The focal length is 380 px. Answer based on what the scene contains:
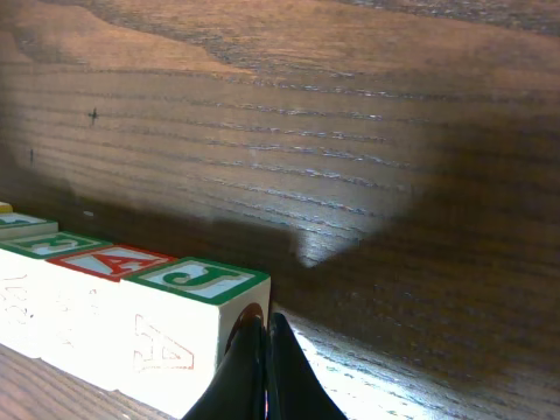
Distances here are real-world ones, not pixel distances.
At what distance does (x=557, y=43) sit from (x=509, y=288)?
52 millimetres

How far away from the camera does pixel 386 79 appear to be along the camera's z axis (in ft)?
0.30

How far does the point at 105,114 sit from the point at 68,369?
8.1 cm

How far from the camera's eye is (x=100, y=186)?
0.13 metres

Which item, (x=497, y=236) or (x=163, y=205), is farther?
(x=163, y=205)

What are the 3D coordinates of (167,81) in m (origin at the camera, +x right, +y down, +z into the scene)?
(-0.035, -0.040, 0.116)

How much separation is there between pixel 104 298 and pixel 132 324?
11mm

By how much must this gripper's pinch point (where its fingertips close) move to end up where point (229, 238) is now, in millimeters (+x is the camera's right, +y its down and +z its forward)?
(-9, -26, 18)

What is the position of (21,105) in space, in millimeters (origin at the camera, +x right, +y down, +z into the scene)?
(-103, -42, 144)

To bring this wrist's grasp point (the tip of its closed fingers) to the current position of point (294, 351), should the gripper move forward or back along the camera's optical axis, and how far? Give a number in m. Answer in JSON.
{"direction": "back", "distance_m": 0.022}

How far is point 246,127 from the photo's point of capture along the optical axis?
0.351 ft

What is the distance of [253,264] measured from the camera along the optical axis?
0.360ft

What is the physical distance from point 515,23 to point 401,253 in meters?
0.06

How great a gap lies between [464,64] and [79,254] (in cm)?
11.5

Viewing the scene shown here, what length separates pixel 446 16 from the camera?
0.09 meters

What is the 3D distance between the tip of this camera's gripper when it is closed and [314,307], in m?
0.02

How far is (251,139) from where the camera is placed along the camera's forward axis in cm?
10.7

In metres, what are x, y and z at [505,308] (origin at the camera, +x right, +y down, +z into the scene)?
(0.050, 0.022, 0.087)

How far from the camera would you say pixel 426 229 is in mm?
91

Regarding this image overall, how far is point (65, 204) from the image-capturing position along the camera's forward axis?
13.9cm

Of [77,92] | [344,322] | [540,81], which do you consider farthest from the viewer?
[77,92]

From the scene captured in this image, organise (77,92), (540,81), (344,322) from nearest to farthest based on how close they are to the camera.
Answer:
(540,81) < (344,322) < (77,92)

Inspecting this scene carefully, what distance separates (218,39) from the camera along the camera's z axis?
0.11 metres

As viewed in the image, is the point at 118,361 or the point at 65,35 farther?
the point at 65,35

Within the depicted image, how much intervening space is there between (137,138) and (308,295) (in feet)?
0.25

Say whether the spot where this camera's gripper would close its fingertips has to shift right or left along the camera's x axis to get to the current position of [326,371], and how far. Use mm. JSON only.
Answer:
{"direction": "right", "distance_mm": 18}
